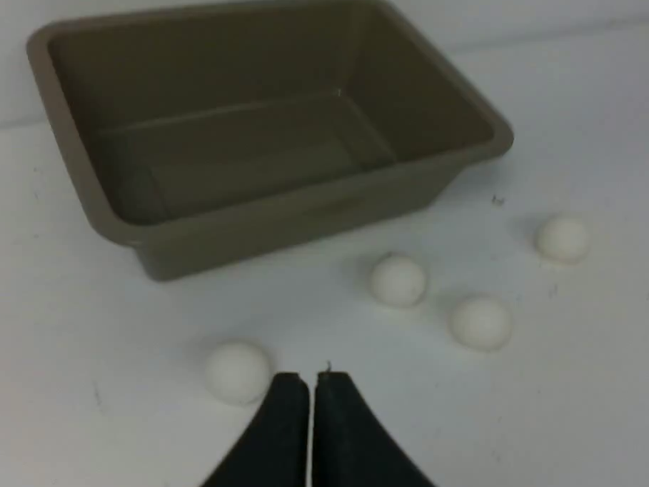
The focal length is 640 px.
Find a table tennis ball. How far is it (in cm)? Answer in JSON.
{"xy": [237, 369], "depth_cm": 40.0}
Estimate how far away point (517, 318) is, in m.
0.513
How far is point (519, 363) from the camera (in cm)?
48.1
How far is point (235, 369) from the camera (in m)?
0.400
